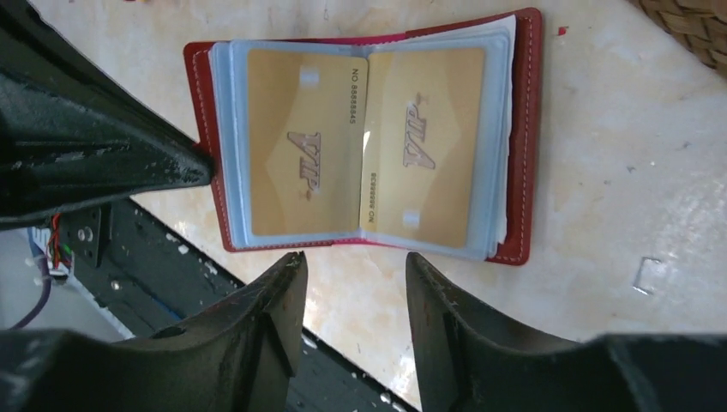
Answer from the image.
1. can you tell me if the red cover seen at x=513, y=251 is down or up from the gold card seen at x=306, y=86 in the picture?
Down
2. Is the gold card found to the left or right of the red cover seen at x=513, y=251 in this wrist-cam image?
Left
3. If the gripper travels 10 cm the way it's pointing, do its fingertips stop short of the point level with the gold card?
No
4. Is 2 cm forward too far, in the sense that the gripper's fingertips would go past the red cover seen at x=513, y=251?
Yes
